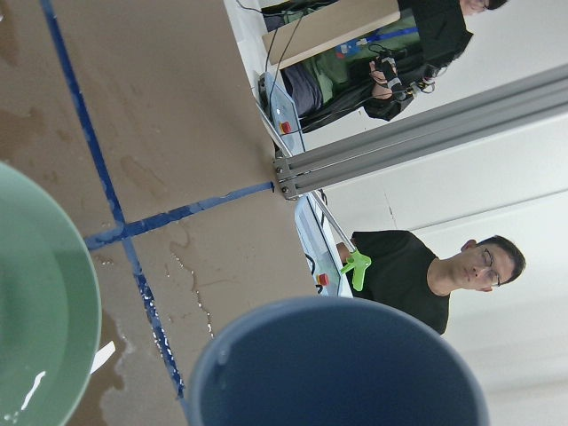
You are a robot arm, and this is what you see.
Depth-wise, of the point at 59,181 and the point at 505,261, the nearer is the point at 59,181.
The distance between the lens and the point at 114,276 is 27 cm.
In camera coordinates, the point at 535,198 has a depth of 231 cm.
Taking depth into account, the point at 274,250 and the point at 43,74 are 36 cm apart.
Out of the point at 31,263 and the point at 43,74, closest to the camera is the point at 31,263.
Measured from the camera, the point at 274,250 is 56 cm away.
